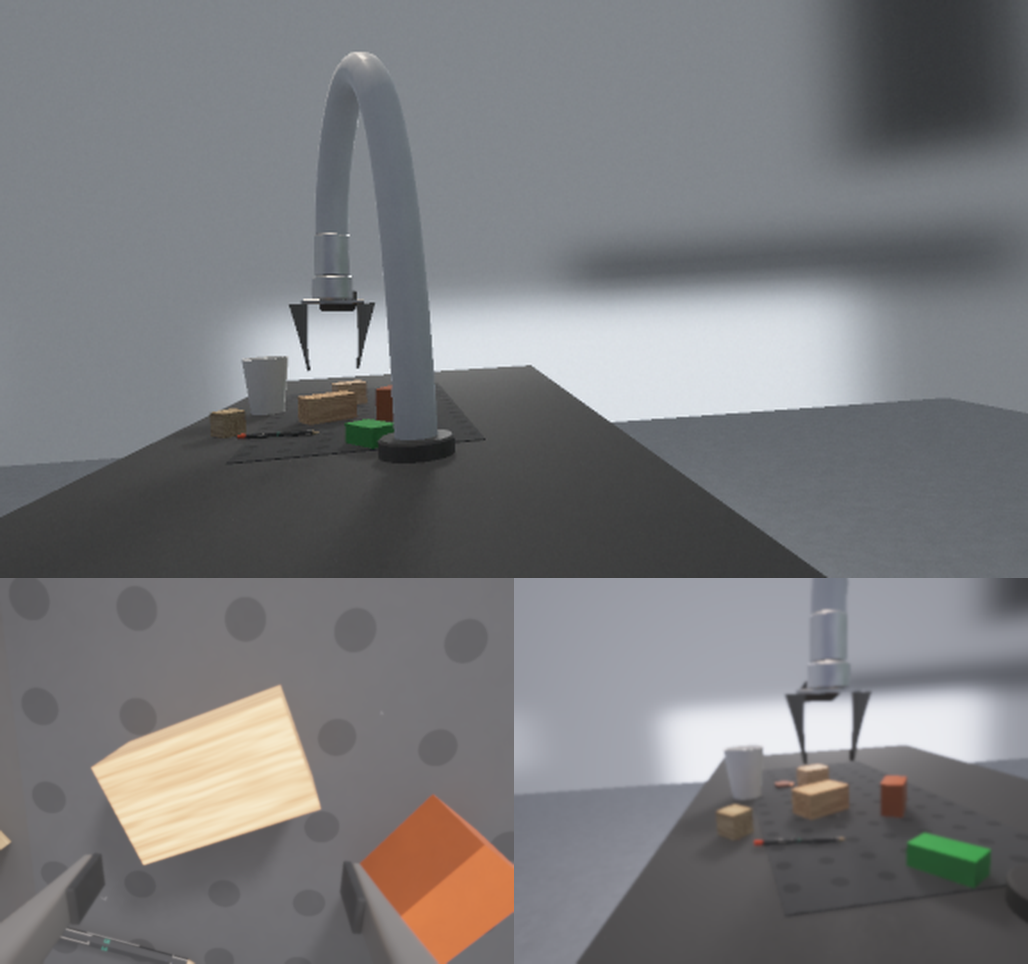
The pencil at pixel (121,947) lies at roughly 21.8 cm from the camera.
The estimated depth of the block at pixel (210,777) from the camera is 14.4 cm.
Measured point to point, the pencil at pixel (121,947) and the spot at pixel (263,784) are 14.7 cm apart.
